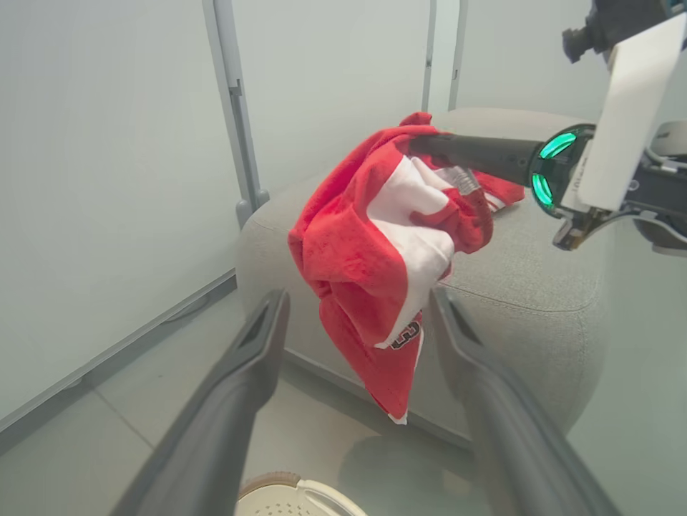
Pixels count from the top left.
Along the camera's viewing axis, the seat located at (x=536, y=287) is 0.389 m out.
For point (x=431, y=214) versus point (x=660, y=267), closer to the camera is point (x=431, y=214).
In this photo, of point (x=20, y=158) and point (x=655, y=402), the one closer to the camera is point (x=20, y=158).
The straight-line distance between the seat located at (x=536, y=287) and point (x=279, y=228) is 0.376 m.
